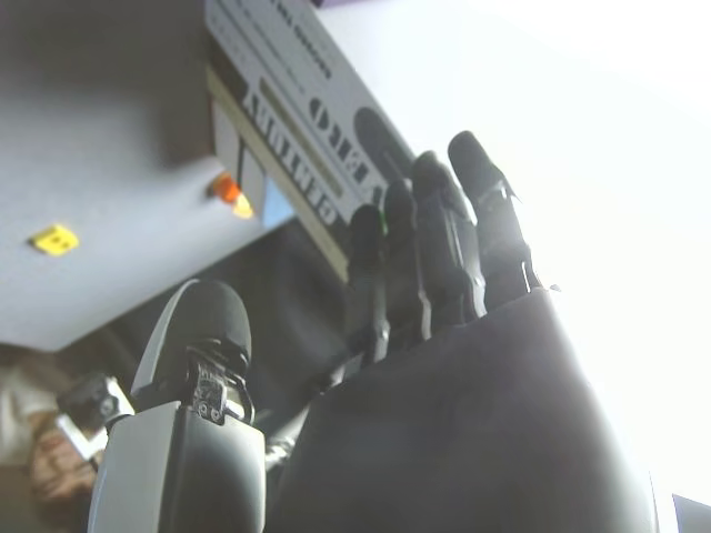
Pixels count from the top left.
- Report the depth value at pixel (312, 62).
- Roughly 204 mm
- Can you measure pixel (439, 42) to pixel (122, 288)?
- Roughly 631 mm
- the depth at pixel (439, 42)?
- Roughly 218 mm
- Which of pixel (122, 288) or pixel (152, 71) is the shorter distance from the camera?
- Pixel (152, 71)
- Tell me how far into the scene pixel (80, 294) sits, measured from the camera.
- Roughly 529 mm
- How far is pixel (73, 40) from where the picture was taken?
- Roughly 212 mm
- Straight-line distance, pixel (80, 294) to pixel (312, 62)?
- Roughly 538 mm
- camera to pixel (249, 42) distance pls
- Roughly 237 mm
